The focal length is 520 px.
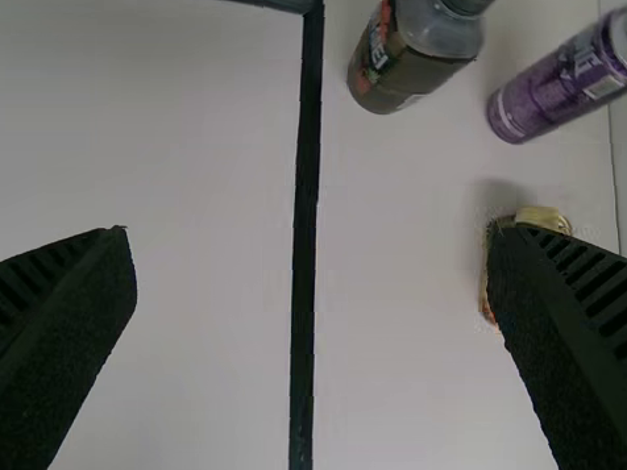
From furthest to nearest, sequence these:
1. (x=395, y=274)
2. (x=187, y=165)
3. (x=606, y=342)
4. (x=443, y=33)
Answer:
(x=395, y=274) > (x=187, y=165) > (x=443, y=33) > (x=606, y=342)

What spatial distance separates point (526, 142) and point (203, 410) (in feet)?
1.219

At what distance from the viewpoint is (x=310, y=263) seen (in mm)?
416

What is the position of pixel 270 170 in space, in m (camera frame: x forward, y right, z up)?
(0.419, -0.034, 0.052)

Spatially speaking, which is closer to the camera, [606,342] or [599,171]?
[606,342]

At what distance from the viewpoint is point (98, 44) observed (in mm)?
401

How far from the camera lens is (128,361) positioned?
0.375 meters

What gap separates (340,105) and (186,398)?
261 millimetres

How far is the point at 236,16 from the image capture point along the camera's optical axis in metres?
0.431

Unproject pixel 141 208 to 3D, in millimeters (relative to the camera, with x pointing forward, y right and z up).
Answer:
(392, -127, 20)

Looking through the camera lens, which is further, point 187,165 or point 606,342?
point 187,165

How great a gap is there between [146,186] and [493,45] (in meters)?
0.354

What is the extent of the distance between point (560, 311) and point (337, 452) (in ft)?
1.156

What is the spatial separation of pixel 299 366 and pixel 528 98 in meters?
0.289

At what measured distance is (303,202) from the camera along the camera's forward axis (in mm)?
422

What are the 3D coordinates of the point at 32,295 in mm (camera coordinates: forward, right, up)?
(91, -48, -10)

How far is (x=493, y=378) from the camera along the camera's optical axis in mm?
440

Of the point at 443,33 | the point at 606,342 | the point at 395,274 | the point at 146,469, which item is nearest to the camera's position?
the point at 606,342

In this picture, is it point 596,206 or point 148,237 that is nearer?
point 148,237

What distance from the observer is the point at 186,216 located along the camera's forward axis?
399 millimetres

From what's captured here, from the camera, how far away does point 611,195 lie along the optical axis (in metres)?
0.502

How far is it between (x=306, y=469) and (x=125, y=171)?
0.848 ft

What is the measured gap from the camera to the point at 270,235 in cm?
41.2
